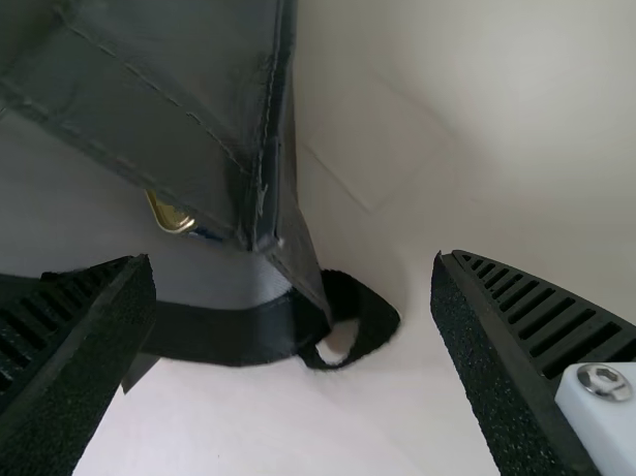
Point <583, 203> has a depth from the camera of 146 mm.
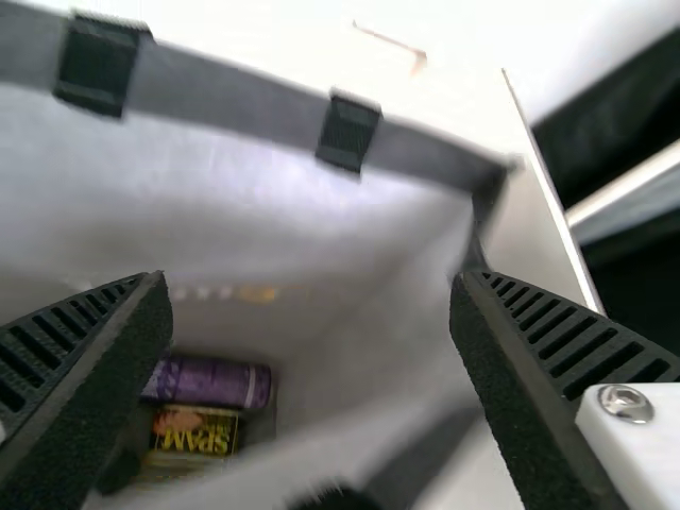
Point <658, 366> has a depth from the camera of 72 mm.
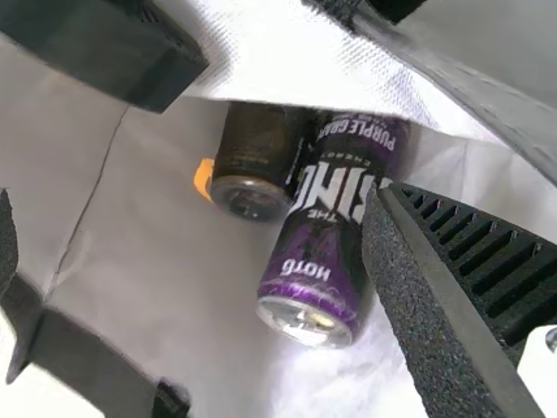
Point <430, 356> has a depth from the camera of 85 mm.
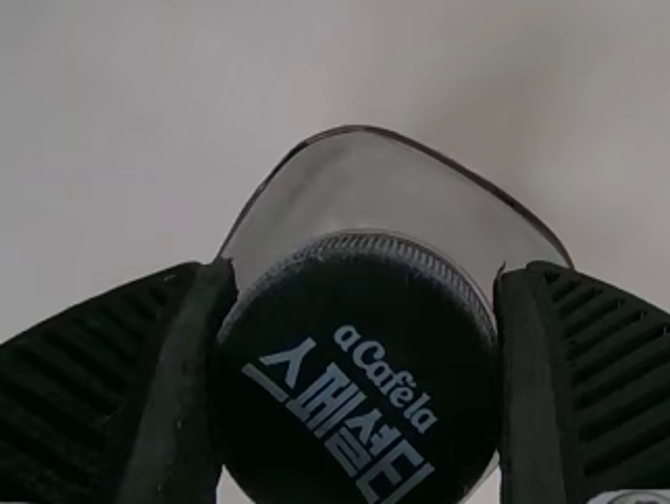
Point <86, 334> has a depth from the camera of 102 mm.
